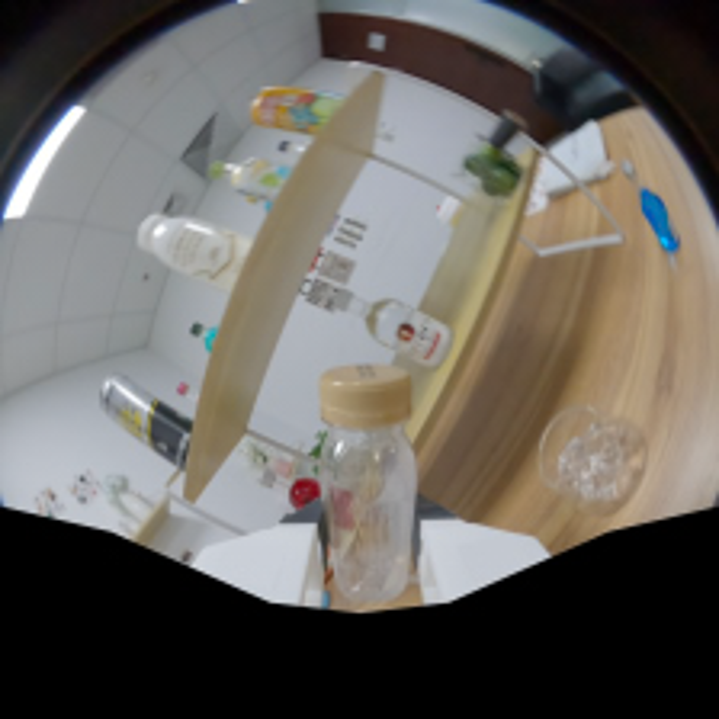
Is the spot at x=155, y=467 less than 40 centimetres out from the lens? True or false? False.
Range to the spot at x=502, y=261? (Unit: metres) 0.19 metres.
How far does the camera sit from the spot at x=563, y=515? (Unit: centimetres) 17 centimetres.
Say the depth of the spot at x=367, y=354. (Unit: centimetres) 209 centimetres.
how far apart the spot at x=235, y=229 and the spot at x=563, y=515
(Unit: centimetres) 237 centimetres.
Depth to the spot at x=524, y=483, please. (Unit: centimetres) 25 centimetres.
